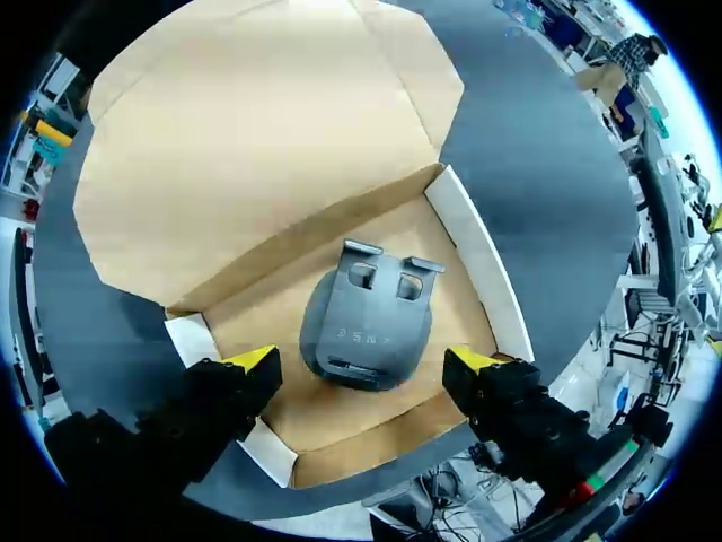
Q: Depth reading at point (188, 286) (millimeters)?
A: 103 millimeters
Q: how far away is the stand seen at (364, 323) from the camera in this shot
Answer in millimeters.
A: 129 millimeters
Q: Could you check if the tray seen at (468, 253) is closer to the camera than 260 millimeters? Reply YES or NO.
A: YES
